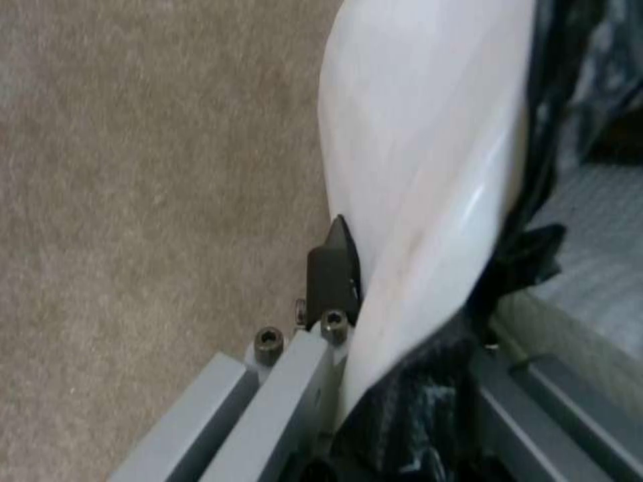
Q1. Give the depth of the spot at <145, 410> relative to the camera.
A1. 31.7 centimetres

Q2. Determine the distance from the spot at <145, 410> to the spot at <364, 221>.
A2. 30.2 centimetres

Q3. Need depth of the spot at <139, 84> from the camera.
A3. 31.2 centimetres

